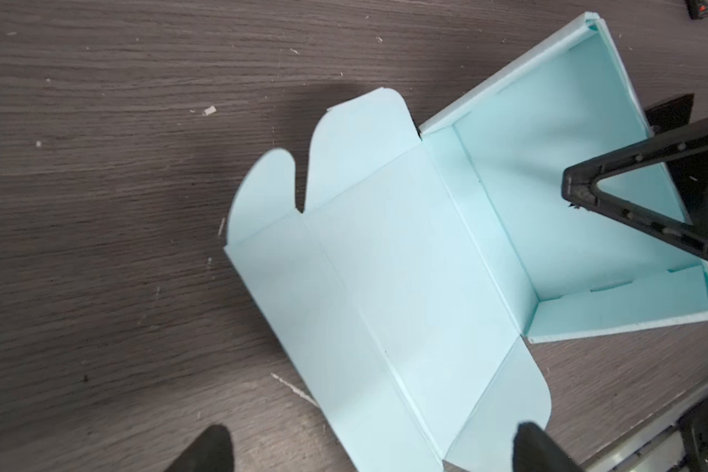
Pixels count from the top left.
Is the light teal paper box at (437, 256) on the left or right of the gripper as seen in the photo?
right
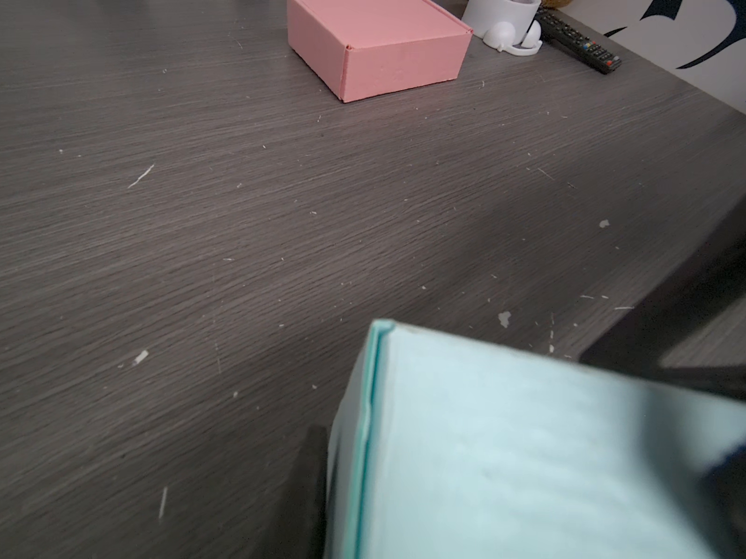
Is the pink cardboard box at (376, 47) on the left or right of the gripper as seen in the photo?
right
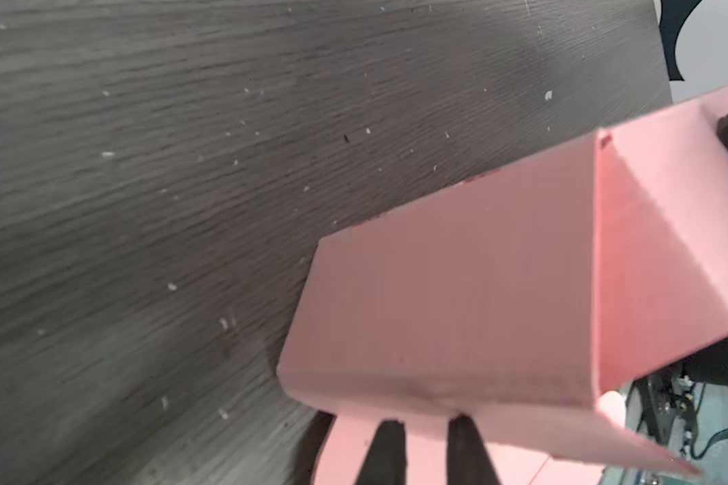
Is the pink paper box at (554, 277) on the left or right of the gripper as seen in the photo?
right
